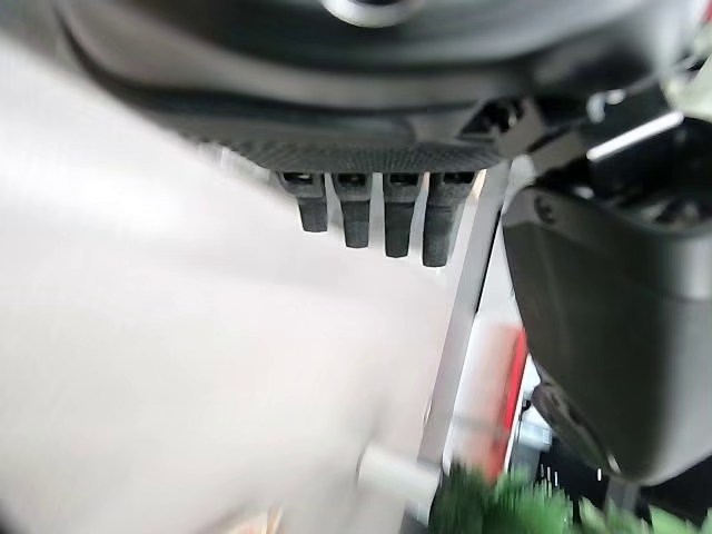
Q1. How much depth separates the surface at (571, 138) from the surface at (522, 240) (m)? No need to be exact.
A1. My estimate is 0.02 metres.

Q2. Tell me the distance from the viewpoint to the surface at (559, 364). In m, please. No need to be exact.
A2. Its depth is about 0.09 metres.

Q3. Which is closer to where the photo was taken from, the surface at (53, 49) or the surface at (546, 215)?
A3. The surface at (546, 215) is nearer.

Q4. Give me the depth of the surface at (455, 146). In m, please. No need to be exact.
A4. Looks like 0.07 metres.

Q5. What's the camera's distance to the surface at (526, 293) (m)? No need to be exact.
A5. Close to 0.09 metres.

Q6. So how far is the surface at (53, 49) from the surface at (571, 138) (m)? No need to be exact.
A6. 0.67 metres or so.

